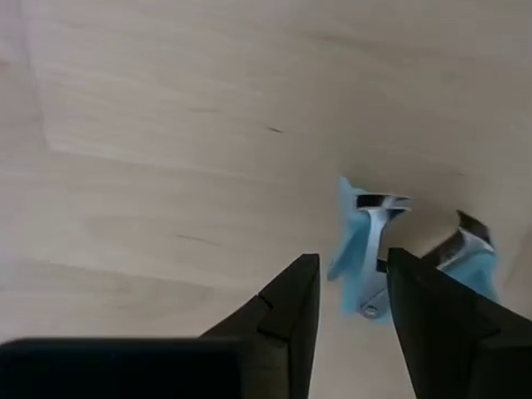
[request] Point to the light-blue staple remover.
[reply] column 362, row 249
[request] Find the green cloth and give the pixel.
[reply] green cloth not found
